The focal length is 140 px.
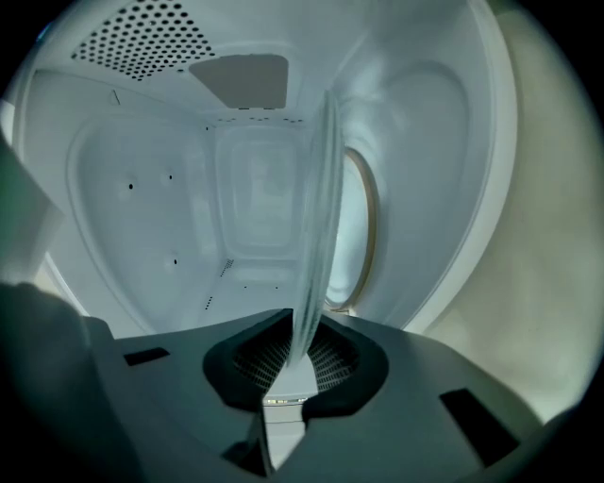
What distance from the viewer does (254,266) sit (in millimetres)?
315

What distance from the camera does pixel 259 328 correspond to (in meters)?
0.07

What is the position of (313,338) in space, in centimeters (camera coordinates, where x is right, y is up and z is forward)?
(0.9, -6.8, 8.8)

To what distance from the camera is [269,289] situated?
28.0 centimetres

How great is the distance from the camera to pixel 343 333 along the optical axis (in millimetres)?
67

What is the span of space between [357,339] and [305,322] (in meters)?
0.03

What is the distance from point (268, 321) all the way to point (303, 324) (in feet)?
0.07

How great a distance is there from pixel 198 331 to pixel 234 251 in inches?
10.80

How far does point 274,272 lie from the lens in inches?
12.37

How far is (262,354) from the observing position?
0.07 m

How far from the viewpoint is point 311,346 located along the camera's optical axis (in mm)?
90

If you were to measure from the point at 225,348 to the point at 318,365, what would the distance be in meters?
0.07

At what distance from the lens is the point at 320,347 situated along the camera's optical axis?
0.269 ft

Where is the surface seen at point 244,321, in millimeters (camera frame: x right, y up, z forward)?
(-34, -49, 77)

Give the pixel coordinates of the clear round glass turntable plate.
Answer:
[321, 207]
